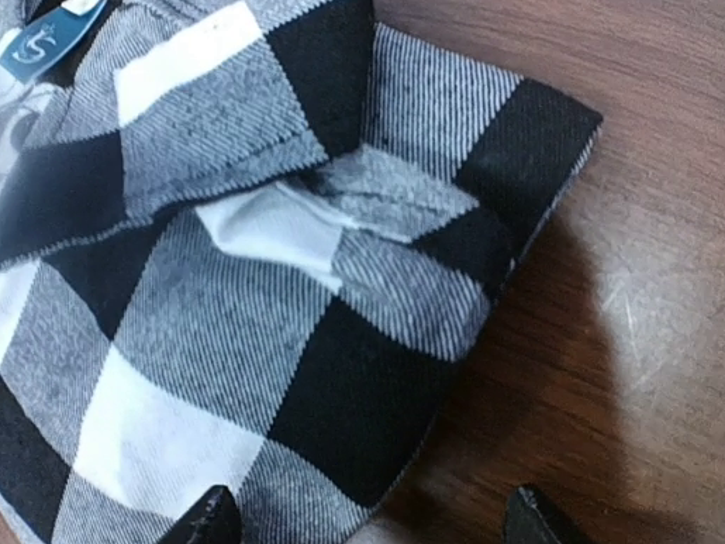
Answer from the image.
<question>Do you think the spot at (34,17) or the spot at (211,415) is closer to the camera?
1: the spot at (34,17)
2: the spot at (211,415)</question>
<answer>2</answer>
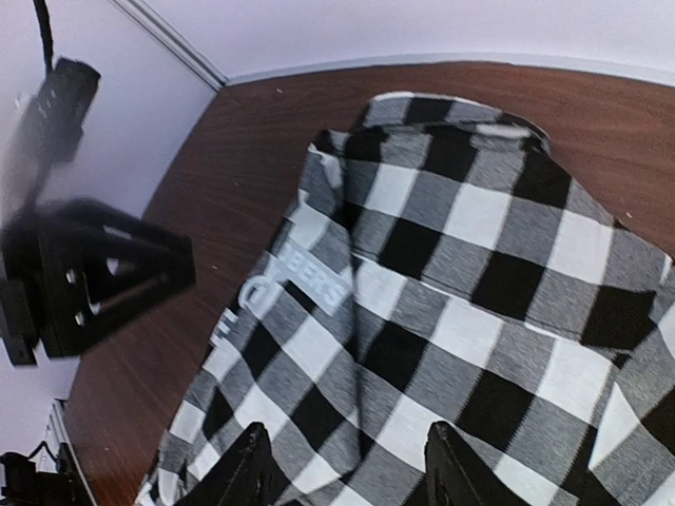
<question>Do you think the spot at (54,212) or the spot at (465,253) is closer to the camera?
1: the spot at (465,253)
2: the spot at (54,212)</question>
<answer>2</answer>
